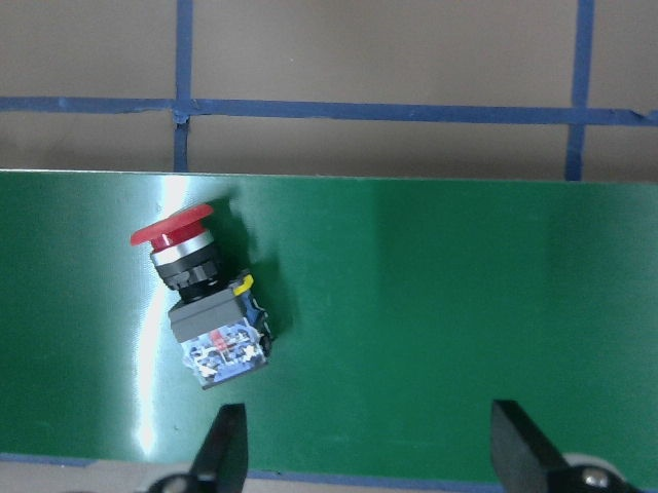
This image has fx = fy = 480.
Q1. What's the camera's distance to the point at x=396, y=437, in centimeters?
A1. around 23.9 centimeters

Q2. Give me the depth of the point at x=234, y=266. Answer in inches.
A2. around 9.4 inches

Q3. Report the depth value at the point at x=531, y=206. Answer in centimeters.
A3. around 22.7 centimeters

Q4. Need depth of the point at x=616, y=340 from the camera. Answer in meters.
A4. around 0.230 meters

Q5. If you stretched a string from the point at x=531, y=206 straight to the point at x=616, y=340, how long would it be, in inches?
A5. around 3.0 inches

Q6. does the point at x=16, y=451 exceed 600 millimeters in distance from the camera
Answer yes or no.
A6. no

